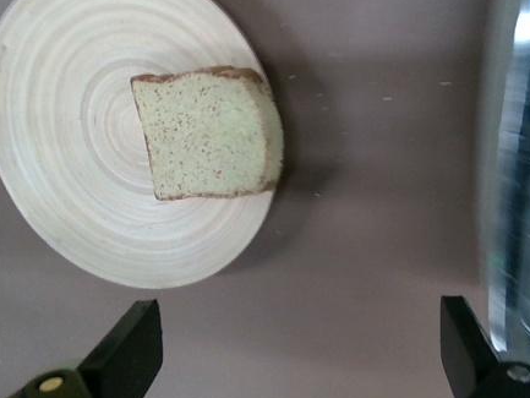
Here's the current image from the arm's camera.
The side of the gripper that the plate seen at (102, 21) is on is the left.
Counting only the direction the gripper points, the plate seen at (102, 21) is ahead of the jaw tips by 0.28 metres.
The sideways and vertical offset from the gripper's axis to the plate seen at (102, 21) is 0.19 metres left and 0.13 metres up.
